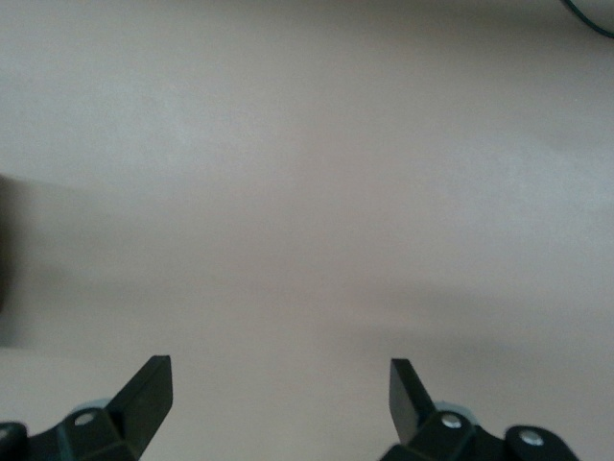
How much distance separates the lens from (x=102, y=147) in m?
0.52

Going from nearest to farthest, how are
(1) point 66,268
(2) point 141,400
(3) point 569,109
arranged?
(2) point 141,400
(3) point 569,109
(1) point 66,268

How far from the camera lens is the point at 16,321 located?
55.2 cm

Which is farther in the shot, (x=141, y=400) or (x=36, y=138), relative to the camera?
(x=36, y=138)

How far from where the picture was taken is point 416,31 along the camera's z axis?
49.6 cm

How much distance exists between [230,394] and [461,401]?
34.6cm

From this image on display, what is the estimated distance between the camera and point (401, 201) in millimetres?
520

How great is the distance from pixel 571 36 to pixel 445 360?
1.567 feet

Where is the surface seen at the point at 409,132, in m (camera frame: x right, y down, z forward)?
(0.137, -0.138, 0.510)

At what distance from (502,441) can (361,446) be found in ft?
1.74

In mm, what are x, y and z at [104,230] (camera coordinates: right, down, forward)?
(-298, -1, 535)

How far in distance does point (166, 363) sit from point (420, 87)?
1.586 feet

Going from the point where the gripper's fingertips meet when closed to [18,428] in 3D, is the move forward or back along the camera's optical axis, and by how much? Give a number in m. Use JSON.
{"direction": "back", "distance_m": 0.049}

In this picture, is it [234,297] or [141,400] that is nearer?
[141,400]

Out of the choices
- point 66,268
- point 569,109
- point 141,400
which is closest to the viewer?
point 141,400

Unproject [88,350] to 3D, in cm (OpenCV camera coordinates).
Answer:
(-33.2, 17.8, 55.4)

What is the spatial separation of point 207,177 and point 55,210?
230 millimetres

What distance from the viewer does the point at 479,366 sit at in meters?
0.54

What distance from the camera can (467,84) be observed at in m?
0.50

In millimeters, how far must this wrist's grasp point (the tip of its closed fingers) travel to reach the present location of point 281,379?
421

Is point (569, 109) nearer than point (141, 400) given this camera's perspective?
No

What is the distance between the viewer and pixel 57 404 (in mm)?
564

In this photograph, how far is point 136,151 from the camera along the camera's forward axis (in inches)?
20.55

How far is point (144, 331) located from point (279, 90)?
401 millimetres

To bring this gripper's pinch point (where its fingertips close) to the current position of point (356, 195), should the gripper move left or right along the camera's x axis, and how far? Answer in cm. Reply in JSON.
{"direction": "right", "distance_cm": 7.7}

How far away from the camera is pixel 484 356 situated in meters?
0.54

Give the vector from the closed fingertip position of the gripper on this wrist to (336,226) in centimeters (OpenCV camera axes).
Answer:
(4.9, -6.8, 36.2)
